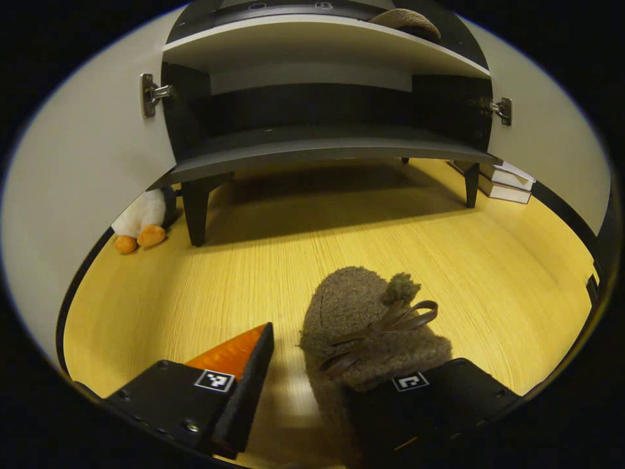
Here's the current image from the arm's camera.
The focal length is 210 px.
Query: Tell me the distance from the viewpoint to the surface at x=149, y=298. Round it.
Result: 20 cm
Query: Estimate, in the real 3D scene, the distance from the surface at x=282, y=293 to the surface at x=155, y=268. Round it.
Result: 21 cm
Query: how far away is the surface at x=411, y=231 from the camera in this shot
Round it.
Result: 28 cm
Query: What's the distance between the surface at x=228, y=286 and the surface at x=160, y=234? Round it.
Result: 19 cm
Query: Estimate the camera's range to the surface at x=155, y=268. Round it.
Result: 24 cm
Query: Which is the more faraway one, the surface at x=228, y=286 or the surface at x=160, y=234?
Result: the surface at x=160, y=234
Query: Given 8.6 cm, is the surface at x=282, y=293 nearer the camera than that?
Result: no
